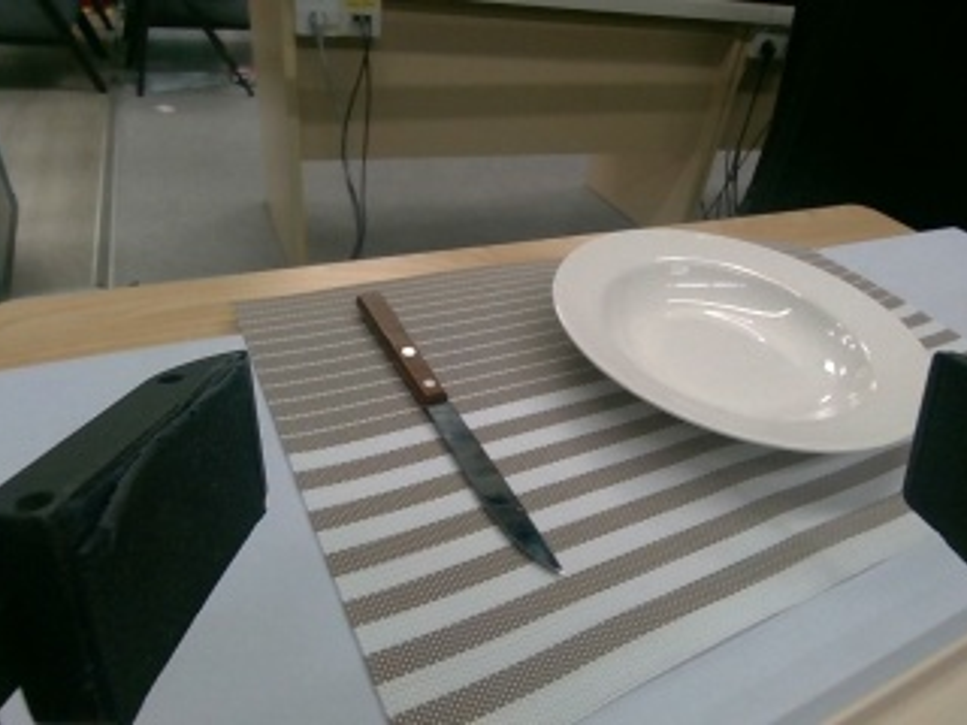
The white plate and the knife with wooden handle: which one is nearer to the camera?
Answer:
the knife with wooden handle
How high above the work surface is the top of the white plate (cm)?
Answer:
3.4 centimetres
